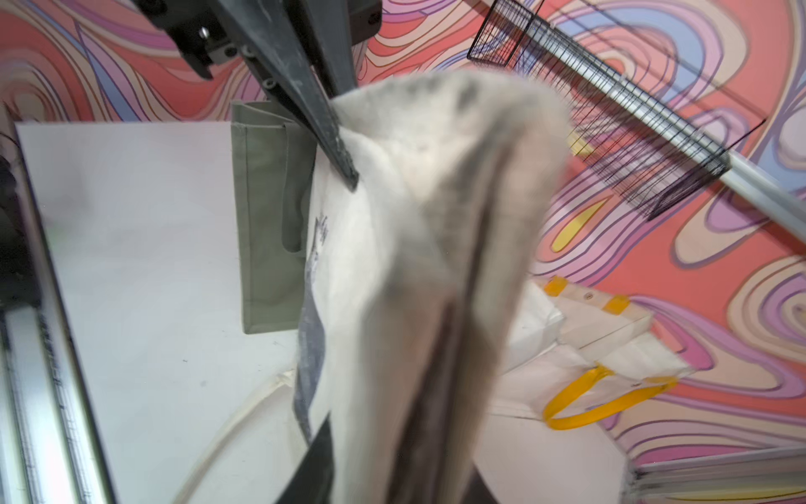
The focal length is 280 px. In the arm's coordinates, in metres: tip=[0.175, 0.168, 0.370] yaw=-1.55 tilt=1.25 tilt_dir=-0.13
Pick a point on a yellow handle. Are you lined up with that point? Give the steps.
Yellow handle: at (583, 384)
Spot straight below the gripper: (260, 498)
Error right in the image ≈ 0.380 m
Error up in the image ≈ 0.121 m
Image right, in the arm's axes = (cos(yaw), sin(yaw)) = (cos(-1.55), sin(-1.55)) = (0.021, -1.000)
Image up, in the arm's axes = (-sin(yaw), cos(yaw)) = (1.000, 0.021)
Move = error right × image right + error up × image up = 0.380 × (0.021, -1.000) + 0.121 × (1.000, 0.021) = (0.129, -0.377) m
New position = tip + move = (0.175, 0.168) + (0.129, -0.377) = (0.304, -0.209) m
Length of the move = √(0.129² + (-0.377)²) = 0.398 m
Lined up (within 0.02 m)? 0.398 ≥ 0.02, so no
